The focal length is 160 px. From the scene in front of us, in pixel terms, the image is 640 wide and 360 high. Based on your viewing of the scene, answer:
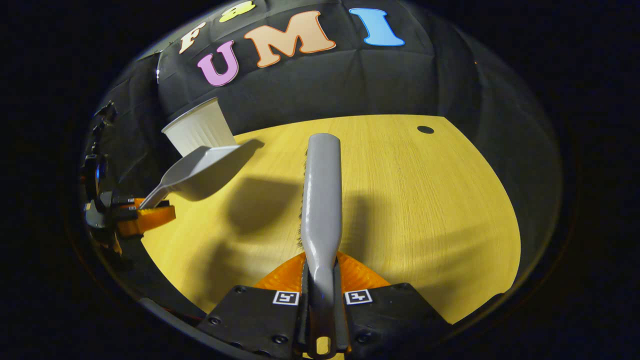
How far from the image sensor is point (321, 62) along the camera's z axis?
1.318 feet

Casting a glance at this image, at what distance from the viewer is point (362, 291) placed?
0.06 meters

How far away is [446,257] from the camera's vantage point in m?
0.17
